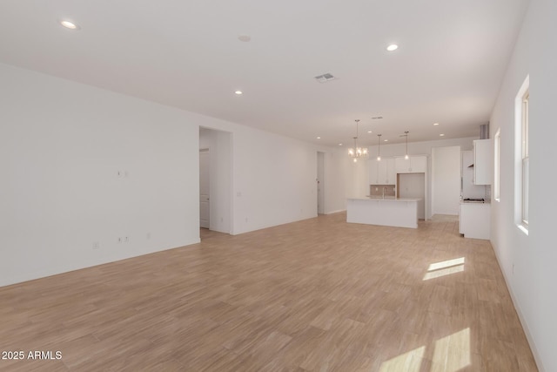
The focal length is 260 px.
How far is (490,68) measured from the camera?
3705 mm

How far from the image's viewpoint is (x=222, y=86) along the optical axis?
4422 mm

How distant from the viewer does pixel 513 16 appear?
2.55m

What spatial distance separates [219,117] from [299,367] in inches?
226

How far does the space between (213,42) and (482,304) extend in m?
4.33

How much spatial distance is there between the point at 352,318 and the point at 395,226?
20.5 feet

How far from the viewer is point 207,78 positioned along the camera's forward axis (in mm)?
4105

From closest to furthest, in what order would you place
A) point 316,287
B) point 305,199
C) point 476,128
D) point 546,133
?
point 546,133 → point 316,287 → point 476,128 → point 305,199

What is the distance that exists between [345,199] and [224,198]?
7170 mm

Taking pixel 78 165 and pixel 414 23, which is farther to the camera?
pixel 78 165

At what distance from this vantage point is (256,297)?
3225 mm

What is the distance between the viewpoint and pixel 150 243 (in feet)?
17.6

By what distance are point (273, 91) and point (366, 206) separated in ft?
19.1

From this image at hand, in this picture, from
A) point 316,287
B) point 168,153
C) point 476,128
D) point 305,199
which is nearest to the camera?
point 316,287

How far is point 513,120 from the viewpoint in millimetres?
3088

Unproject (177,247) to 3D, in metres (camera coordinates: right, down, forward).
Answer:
(-2.22, 1.36, 5.77)

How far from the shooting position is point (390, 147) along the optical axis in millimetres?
10648

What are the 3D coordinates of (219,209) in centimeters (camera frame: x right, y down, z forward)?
(-169, 68, 754)

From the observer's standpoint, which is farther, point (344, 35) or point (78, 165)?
point (78, 165)

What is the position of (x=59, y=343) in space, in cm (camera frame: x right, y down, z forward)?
(-195, 140, 233)

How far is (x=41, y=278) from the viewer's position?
3.92 metres

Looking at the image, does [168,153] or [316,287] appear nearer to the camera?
[316,287]

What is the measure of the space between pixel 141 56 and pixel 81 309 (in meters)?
3.14
